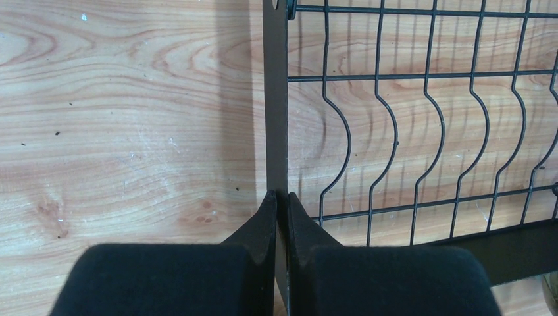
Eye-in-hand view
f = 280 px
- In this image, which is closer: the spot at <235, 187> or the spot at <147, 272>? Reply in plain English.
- The spot at <147, 272> is nearer.
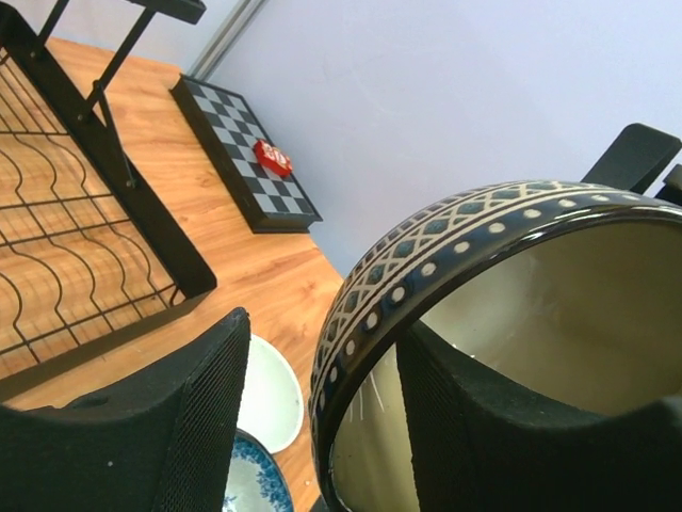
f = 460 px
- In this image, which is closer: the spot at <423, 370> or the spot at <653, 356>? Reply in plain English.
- The spot at <423, 370> is nearer.
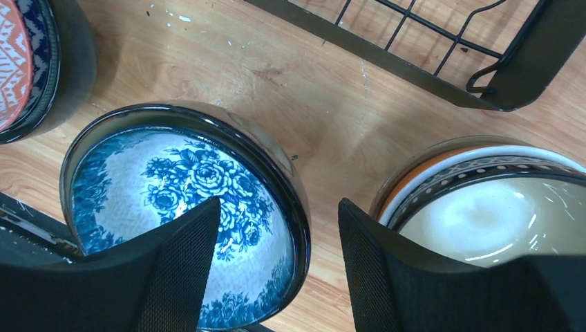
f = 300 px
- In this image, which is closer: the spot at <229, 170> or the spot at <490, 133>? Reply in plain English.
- The spot at <229, 170> is nearer.
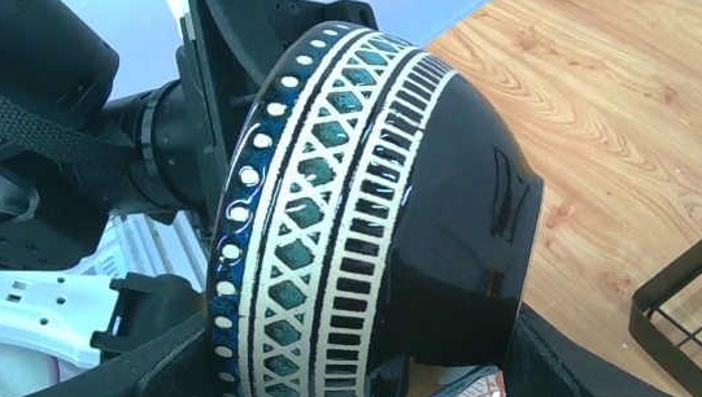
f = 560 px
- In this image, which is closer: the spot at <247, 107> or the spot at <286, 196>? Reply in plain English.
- The spot at <286, 196> is nearer.
